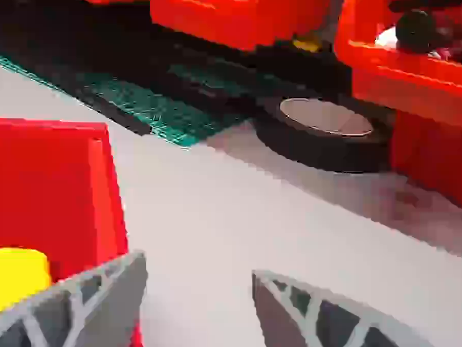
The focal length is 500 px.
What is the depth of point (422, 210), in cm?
33.8
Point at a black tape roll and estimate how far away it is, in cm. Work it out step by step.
Pixel: (309, 130)
Edge pixels: (254, 117), (388, 150)
Apparent span = √((388 - 254)² + (150 - 117)²) = 138 px
Real span ≈ 10.8 cm
Depth = focal length · real span / apparent span = 500 · 10.8 / 138 = 39.1 cm
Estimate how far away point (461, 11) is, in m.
0.310
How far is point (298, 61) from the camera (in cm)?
57.6
